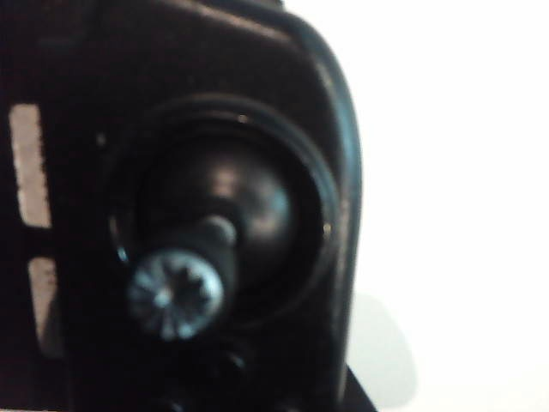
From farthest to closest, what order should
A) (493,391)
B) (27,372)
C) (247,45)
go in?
(493,391) > (27,372) > (247,45)

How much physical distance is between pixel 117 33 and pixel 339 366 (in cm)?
5.8

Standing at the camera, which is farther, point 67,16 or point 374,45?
point 374,45

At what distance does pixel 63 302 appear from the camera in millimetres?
65

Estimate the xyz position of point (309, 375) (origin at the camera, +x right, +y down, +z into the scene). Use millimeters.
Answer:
(5, 27, 61)

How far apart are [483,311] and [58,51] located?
0.354 feet

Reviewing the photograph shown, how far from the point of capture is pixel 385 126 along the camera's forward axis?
0.086 meters

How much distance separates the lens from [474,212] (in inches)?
3.67

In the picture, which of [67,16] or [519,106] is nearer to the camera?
[67,16]

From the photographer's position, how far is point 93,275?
63 millimetres

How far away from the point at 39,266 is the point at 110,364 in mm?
20

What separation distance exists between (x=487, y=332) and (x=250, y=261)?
0.262 feet

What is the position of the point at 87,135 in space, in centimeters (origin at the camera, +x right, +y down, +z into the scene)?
(-2.8, -1.0, 5.8)

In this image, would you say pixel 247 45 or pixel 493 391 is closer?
pixel 247 45

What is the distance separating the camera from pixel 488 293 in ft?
0.329

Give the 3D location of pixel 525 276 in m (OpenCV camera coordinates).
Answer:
(0.062, 0.018, 0.099)

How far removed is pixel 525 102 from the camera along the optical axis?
0.277ft

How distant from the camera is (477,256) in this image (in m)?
0.097

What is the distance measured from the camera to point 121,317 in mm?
63

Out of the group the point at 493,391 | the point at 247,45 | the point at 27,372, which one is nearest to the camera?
the point at 247,45

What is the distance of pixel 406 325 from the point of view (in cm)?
10.2

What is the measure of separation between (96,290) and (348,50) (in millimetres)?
66
